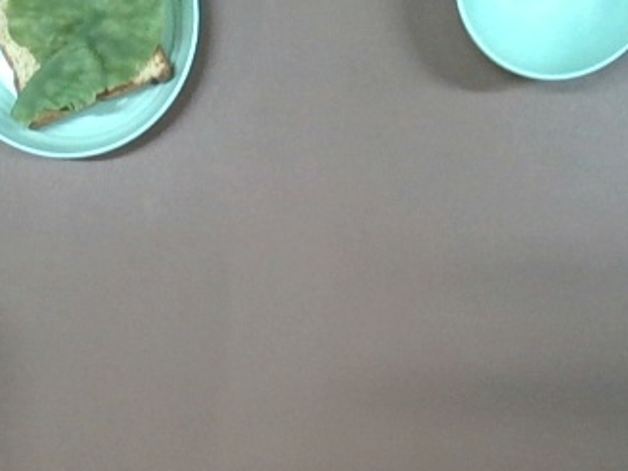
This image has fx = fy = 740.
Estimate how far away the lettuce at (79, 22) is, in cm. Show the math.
Physical span ~ 11.1 cm
Opposite edges: (9, 27), (164, 18)
Span in pixels = sqrt((164 - 9)**2 + (27 - 18)**2) = 155 px
Depth = focal length * physical span / span in pixels = 740 * 11.1 / 155 = 53.0 cm
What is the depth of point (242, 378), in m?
0.606
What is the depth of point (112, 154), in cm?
57.3
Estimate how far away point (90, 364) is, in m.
0.612
